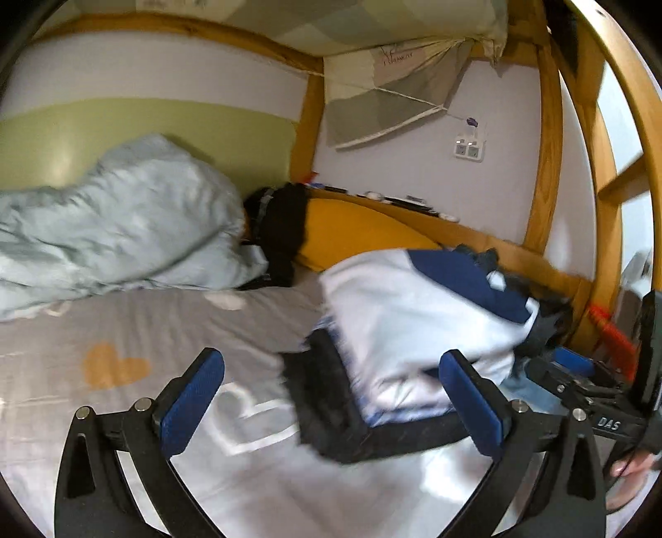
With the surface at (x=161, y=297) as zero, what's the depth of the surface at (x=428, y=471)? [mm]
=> -266 mm.
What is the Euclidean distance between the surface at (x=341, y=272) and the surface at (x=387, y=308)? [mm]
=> 108 mm.
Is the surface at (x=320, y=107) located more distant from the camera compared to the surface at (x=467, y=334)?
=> Yes.
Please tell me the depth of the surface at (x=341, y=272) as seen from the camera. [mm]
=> 339 mm.
